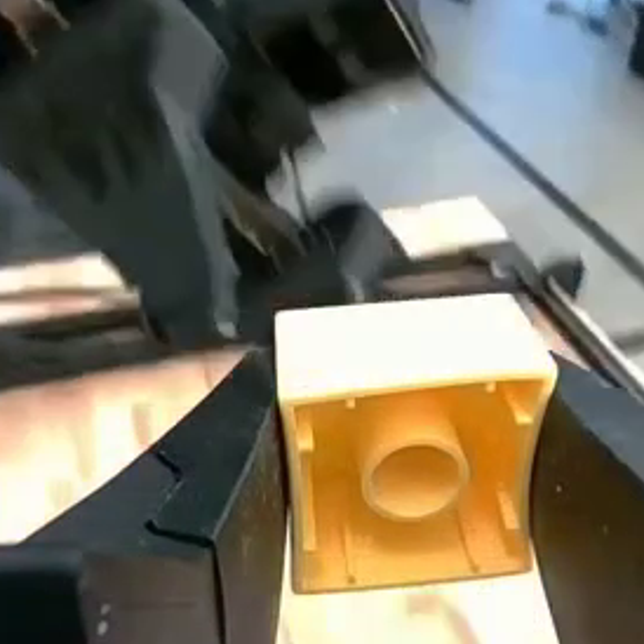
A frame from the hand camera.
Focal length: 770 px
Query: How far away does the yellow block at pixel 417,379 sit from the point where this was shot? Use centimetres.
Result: 8.6
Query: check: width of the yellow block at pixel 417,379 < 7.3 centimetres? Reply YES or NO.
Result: YES
